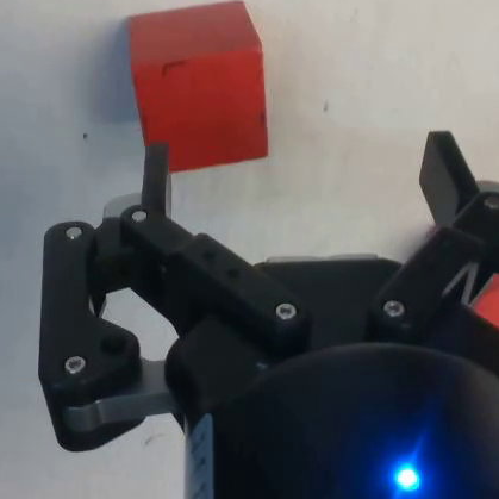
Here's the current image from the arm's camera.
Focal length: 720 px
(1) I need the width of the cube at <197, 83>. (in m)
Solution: 0.048
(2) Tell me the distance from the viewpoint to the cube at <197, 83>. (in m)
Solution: 0.268
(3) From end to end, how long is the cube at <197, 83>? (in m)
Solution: 0.069
